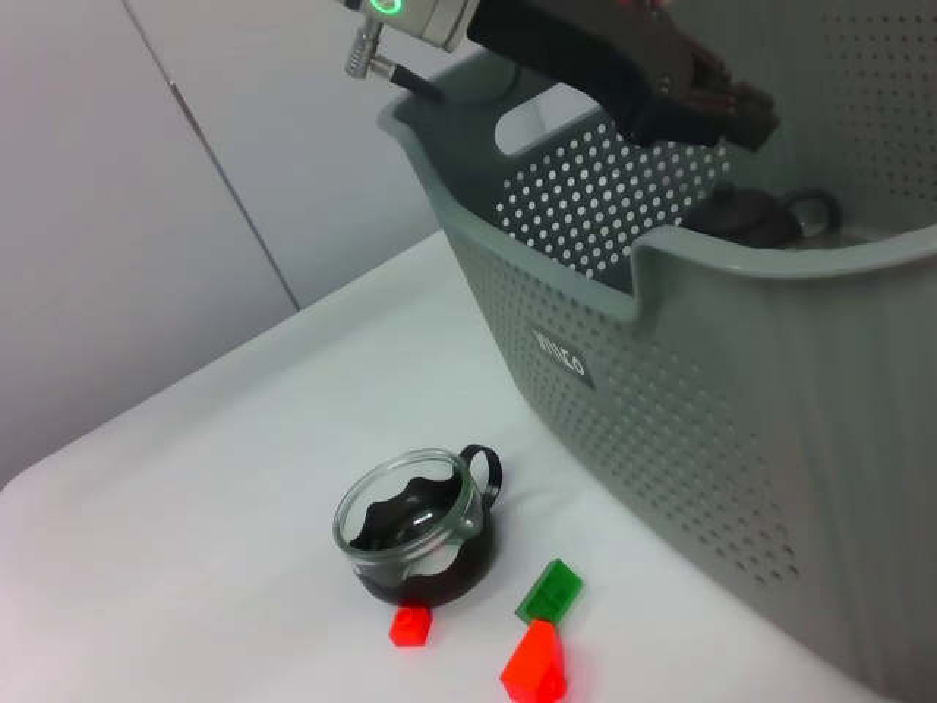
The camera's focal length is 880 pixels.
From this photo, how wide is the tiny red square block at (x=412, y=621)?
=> 1.8 cm
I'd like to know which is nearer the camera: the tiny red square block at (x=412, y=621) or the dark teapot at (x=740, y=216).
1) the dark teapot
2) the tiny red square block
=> 2
